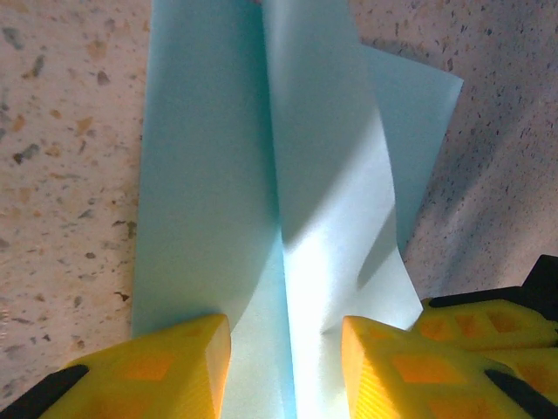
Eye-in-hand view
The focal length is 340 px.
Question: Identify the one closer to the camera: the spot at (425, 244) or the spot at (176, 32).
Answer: The spot at (176, 32)

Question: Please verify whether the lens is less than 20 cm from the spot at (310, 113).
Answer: Yep

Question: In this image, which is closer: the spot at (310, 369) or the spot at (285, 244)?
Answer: The spot at (285, 244)

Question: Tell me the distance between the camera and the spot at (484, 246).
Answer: 20.5 cm

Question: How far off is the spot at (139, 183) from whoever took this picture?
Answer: 6.7 cm

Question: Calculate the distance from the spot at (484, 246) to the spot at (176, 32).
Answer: 20.9 cm

